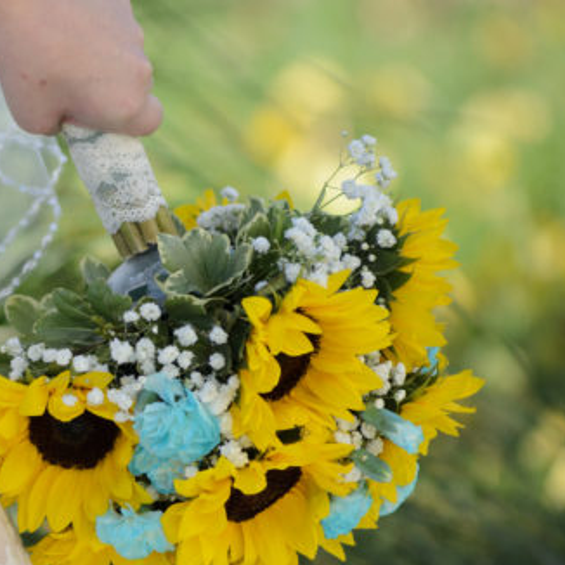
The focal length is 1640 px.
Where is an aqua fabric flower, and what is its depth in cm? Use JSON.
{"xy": [170, 432], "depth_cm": 83.9}
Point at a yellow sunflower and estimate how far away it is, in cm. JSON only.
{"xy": [259, 513], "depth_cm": 89.3}
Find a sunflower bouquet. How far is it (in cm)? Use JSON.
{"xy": [229, 394], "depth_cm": 86.4}
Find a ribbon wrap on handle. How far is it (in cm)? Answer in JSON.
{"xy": [120, 186], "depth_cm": 90.7}
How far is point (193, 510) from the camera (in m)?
0.856
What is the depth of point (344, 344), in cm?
86.5
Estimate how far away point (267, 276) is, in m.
0.882
